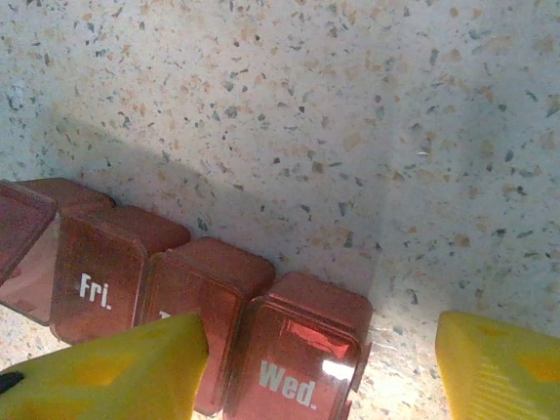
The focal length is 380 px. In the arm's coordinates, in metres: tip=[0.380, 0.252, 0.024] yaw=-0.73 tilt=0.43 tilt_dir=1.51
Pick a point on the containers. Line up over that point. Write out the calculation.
Containers: at (303, 342)
Spot straight below the gripper: (319, 331)
Error right in the image ≈ -0.001 m
Error up in the image ≈ 0.000 m
Image right, in the arm's axes = (cos(yaw), sin(yaw)) = (cos(-0.73), sin(-0.73)) = (0.745, -0.667)
Image up, in the arm's axes = (-sin(yaw), cos(yaw)) = (0.667, 0.745)
Move = error right × image right + error up × image up = -0.001 × (0.745, -0.667) + 0.000 × (0.667, 0.745) = (-0.001, 0.001) m
Goal = tip + move = (0.380, 0.252) + (-0.001, 0.001) = (0.379, 0.253) m
Length of the move = √((-0.001)² + 0.001²) = 0.001 m
Already lined up (within 0.02 m)? 0.001 < 0.02, so yes
